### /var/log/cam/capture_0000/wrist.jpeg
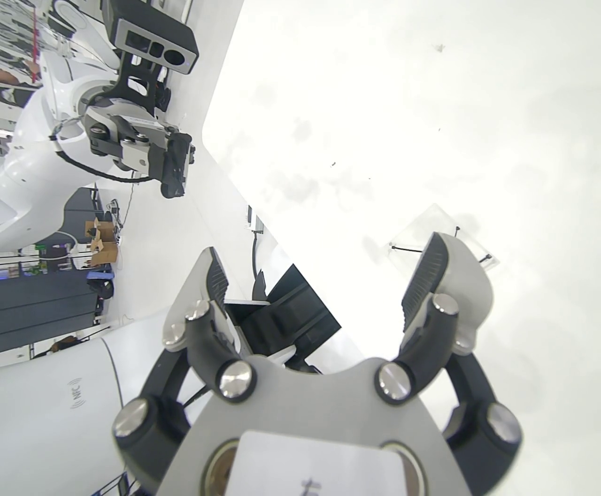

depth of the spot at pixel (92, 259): 3588 millimeters
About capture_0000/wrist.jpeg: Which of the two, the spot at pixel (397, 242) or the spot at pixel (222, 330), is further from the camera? the spot at pixel (397, 242)
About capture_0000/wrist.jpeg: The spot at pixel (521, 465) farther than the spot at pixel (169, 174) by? 41 millimeters
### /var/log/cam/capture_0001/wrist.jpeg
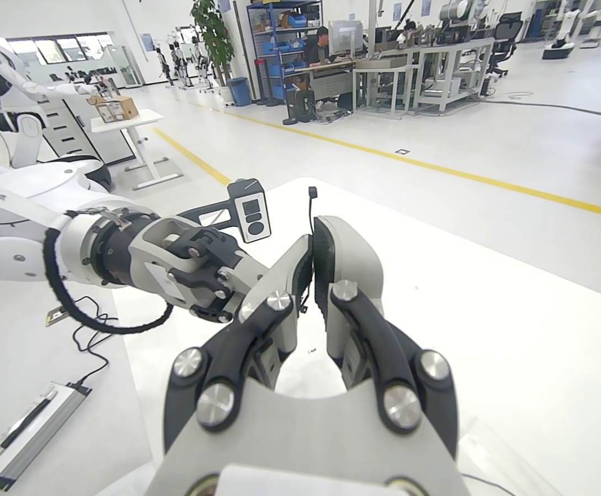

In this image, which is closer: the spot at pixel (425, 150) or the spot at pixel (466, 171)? the spot at pixel (466, 171)
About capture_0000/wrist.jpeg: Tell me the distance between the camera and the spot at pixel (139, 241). 3161 millimeters
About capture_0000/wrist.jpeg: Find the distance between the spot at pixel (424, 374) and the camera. 63 millimeters
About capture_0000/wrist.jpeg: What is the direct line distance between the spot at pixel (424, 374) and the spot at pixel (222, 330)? 70 millimeters
